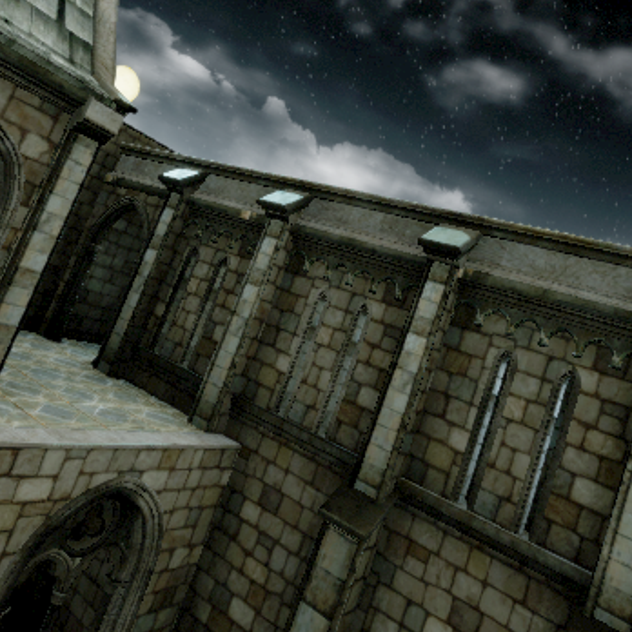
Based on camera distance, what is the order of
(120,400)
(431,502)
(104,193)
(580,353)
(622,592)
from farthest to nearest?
1. (104,193)
2. (120,400)
3. (431,502)
4. (580,353)
5. (622,592)

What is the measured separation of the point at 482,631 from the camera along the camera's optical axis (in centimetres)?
866

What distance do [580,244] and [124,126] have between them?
11882 millimetres

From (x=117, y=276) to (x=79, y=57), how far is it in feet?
25.6

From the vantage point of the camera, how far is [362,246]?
417 inches

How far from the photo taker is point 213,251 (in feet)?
42.7

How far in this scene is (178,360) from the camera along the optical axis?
12.9 metres

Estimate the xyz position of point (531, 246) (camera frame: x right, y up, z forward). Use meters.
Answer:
(3.52, 1.16, 9.13)

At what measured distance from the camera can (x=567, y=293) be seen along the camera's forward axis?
8524mm

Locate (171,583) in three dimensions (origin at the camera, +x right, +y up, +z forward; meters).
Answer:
(-2.45, -4.56, 11.13)

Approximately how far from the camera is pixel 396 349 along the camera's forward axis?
971 cm

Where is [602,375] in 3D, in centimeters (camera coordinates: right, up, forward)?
(419, -82, 835)

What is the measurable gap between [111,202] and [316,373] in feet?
25.0

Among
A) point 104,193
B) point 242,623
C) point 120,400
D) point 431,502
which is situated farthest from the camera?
point 104,193

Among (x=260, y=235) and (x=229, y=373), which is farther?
(x=260, y=235)

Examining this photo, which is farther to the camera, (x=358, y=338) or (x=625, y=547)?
(x=358, y=338)

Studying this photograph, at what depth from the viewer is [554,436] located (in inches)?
448

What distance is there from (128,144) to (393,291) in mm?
8809

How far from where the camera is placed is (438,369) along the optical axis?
9723 millimetres

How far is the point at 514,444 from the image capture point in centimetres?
886

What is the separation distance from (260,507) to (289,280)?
4166 mm

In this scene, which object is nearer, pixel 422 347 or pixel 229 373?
pixel 422 347

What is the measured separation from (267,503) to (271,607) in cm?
158
